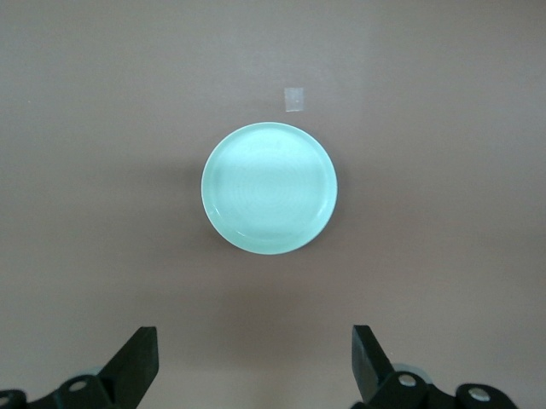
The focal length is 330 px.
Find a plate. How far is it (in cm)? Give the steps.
Location: (270, 182)
Edges: (201, 188), (336, 188)
Apparent size = 336 - 201 = 135 px
Physical size ~ 18.5 cm
Distance from the camera = focal length * physical size / apparent size = 330 * 18.5 / 135 = 45.2 cm
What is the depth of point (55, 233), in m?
0.472
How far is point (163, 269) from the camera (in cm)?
49.4
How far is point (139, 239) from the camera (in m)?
0.479
